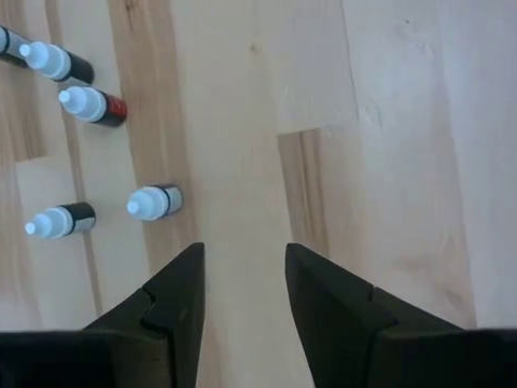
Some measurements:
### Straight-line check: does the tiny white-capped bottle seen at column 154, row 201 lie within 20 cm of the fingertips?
Yep.

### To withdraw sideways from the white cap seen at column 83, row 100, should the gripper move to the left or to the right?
Right.

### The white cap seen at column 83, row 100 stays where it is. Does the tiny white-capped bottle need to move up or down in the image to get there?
Up.

